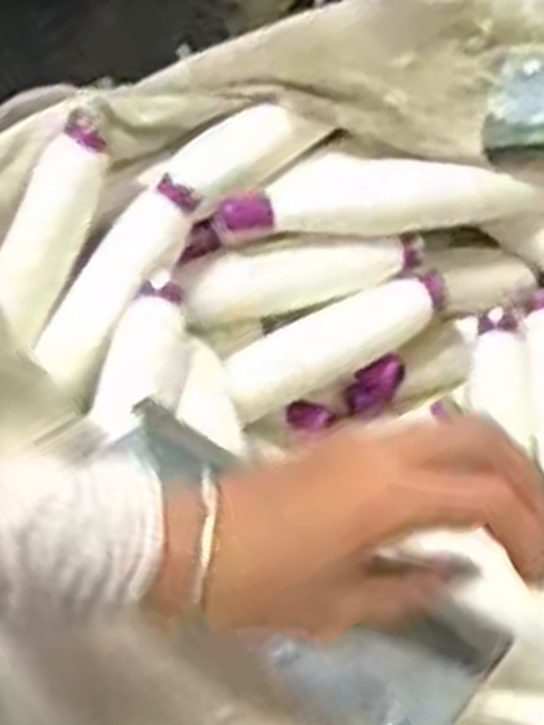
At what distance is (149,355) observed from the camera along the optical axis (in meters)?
0.623

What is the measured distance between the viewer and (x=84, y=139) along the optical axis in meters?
0.633

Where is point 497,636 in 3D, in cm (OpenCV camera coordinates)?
(9.1, 11.0, 51.4)

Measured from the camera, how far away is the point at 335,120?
2.218ft

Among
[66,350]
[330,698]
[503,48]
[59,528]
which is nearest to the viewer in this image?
[59,528]

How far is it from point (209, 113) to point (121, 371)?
0.148 metres

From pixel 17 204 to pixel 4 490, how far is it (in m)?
0.261

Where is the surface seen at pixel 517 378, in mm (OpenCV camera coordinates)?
(131, 9, 700)

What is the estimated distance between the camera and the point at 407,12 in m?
0.689

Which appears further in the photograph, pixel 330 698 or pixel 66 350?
pixel 66 350

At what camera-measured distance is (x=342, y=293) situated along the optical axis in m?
0.693

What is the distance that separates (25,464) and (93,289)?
232 mm

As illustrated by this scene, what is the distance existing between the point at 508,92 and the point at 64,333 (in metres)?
0.260

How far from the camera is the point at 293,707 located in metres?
0.506

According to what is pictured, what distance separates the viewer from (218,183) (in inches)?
27.09

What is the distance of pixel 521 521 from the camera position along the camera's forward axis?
43.3 centimetres

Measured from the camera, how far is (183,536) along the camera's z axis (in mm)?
411

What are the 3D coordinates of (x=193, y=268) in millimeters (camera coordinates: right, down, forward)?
(-40, -47, 679)

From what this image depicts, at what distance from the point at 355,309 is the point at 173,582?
0.307 meters

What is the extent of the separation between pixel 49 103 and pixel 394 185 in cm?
18.1

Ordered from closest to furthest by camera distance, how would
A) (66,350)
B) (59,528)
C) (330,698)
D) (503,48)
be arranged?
(59,528), (330,698), (66,350), (503,48)
